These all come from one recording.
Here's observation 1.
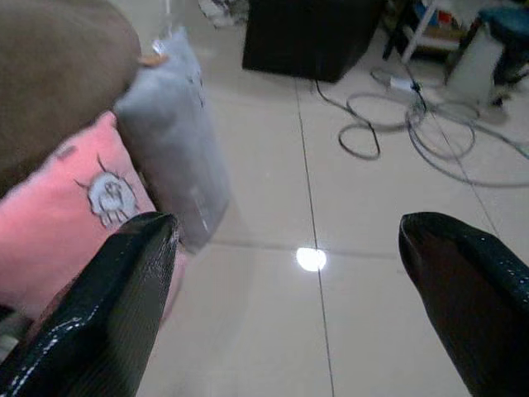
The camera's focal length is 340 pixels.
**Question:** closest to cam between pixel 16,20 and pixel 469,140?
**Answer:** pixel 16,20

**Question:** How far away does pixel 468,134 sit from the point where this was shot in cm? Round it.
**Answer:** 122 cm

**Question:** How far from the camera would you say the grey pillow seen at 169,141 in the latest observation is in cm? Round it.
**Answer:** 55 cm

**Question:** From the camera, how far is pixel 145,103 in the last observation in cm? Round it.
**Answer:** 50 cm

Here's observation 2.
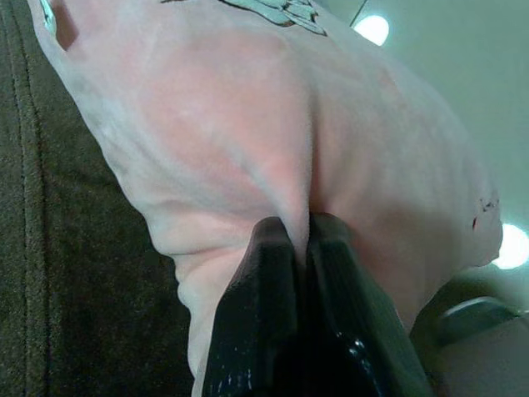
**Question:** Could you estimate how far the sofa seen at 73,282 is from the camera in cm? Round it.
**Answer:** 17 cm

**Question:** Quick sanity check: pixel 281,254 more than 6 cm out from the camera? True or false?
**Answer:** true

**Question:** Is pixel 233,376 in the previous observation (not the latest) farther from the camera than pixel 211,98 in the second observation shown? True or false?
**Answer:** true

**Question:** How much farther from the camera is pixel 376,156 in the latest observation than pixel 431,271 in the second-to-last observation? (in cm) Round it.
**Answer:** 4 cm

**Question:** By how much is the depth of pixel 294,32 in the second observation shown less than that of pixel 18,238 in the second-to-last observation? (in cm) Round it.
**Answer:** 22 cm

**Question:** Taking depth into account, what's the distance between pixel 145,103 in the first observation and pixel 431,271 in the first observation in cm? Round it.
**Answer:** 49 cm

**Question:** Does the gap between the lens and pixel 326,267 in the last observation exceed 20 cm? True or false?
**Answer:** false

